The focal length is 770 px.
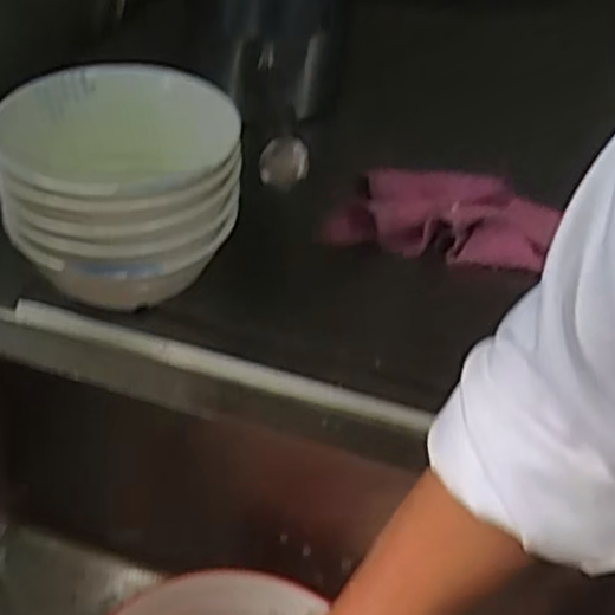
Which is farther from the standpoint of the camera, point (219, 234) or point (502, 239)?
point (502, 239)

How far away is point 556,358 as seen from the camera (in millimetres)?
331

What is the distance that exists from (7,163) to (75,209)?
46mm

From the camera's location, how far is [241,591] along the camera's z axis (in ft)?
1.655

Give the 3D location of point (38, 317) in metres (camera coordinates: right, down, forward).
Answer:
(-0.178, 0.006, 0.493)

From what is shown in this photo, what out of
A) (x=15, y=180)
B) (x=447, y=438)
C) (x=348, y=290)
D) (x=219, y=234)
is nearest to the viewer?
(x=447, y=438)

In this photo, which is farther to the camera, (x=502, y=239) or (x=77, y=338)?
(x=502, y=239)

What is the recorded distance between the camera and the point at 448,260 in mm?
568

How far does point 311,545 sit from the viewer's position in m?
0.576

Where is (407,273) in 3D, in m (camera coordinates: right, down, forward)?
(0.066, -0.022, 0.560)

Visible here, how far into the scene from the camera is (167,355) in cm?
48.4

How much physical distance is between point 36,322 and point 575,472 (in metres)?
0.333

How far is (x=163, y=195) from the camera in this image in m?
0.417

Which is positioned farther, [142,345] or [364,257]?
[364,257]

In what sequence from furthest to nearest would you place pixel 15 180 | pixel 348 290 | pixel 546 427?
pixel 348 290, pixel 15 180, pixel 546 427

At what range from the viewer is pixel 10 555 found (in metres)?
0.556

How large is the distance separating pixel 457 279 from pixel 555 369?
0.762 feet

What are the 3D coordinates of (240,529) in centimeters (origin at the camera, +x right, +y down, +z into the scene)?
(-5.1, 16.8, 57.3)

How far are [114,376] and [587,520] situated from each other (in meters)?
0.271

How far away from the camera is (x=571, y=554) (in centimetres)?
35.0

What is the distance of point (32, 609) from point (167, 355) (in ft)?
0.781

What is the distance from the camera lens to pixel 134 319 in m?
0.493

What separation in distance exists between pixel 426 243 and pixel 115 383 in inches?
9.51
